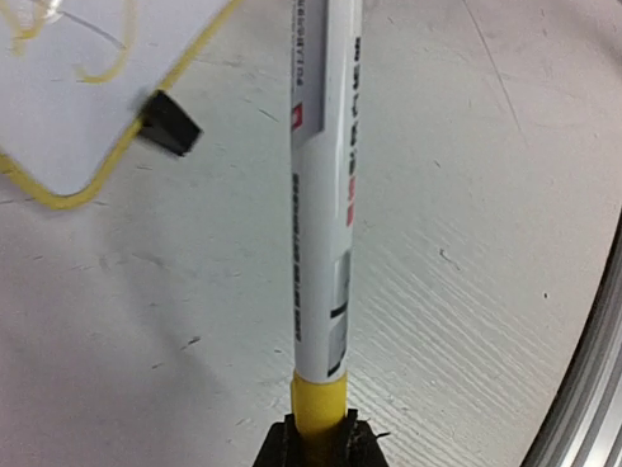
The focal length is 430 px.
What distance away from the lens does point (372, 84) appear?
0.810 ft

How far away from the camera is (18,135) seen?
13.1 centimetres

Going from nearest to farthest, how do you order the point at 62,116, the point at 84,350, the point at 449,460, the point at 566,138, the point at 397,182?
the point at 62,116 → the point at 84,350 → the point at 449,460 → the point at 397,182 → the point at 566,138

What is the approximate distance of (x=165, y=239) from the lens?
0.19 metres

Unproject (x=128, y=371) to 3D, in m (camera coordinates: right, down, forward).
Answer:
(-0.080, 0.061, 0.172)

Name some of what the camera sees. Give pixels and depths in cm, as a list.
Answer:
- white marker [325, 174]: 6.0 cm

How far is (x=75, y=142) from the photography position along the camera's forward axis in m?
0.16

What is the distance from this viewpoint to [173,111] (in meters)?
0.18

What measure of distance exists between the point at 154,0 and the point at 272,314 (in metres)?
0.15

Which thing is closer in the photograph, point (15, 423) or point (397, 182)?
point (15, 423)

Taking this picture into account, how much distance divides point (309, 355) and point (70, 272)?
0.493 feet

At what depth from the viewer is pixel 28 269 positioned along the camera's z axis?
172mm

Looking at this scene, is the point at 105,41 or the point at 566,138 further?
the point at 566,138

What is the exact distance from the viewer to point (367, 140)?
234 millimetres

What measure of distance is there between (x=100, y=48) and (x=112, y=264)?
0.10m

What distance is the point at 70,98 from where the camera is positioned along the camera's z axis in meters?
0.15

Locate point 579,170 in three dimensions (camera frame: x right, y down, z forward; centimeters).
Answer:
(19.7, -4.5, 27.4)

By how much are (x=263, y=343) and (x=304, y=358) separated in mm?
119
